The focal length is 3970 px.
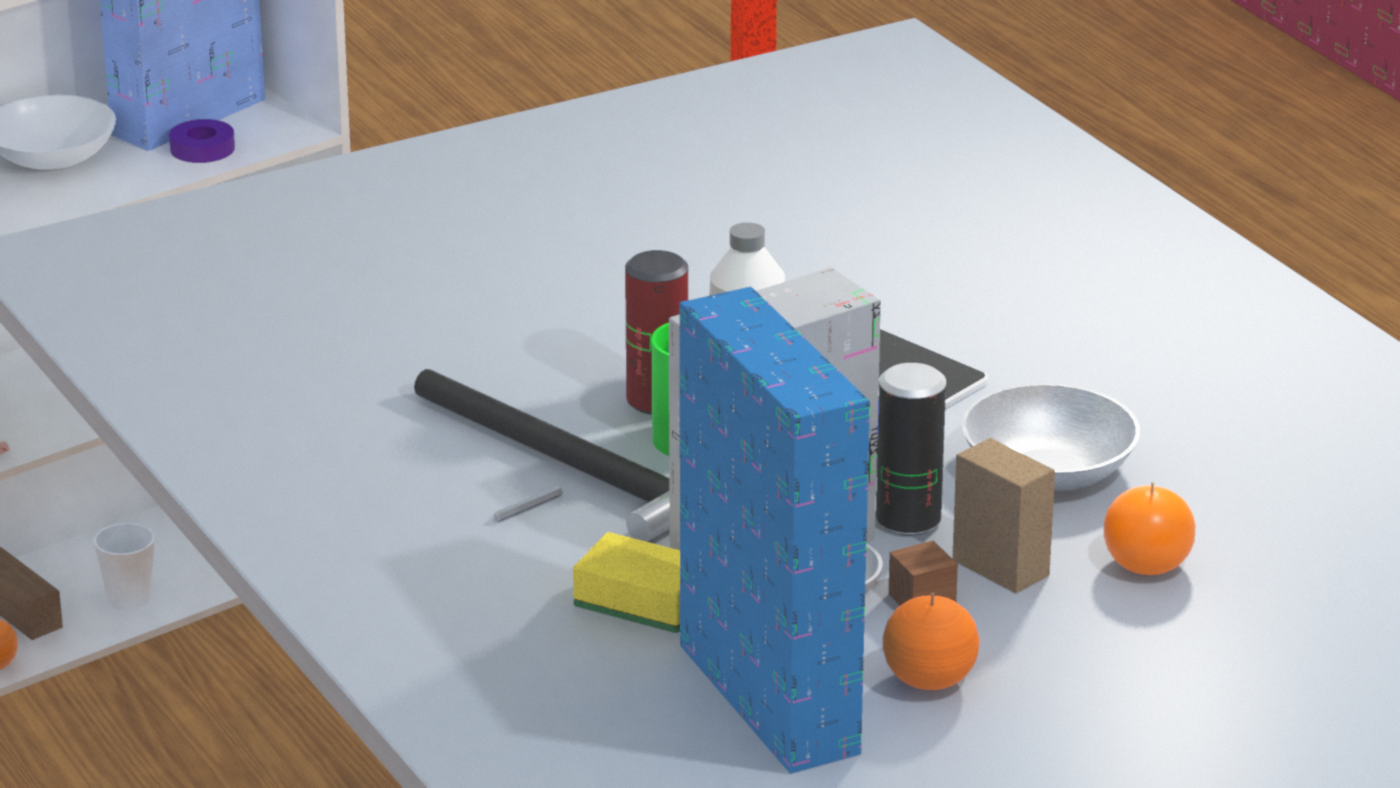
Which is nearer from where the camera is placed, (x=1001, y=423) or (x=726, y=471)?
(x=726, y=471)

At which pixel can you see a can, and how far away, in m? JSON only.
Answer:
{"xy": [648, 313], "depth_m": 3.307}

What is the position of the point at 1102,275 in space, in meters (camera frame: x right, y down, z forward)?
(0.363, -0.107, 3.580)

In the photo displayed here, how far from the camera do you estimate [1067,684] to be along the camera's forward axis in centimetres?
300.3

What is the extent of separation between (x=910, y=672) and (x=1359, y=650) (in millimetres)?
357

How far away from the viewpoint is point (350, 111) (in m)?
5.602

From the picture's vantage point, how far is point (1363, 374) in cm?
342.1

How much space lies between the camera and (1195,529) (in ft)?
10.250

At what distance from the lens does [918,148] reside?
12.488ft

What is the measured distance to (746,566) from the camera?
2890 millimetres

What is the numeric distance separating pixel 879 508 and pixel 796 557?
1.279 ft

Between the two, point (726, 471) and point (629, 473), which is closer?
point (726, 471)

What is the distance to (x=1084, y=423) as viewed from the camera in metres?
3.309

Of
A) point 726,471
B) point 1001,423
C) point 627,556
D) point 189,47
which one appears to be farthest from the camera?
point 189,47

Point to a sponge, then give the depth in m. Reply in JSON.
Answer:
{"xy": [630, 581], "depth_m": 3.061}

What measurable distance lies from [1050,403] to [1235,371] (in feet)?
0.661

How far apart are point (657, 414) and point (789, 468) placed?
1.716ft

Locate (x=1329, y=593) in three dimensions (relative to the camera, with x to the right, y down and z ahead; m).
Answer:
(0.494, 0.157, 3.115)

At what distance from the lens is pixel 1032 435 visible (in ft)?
10.865
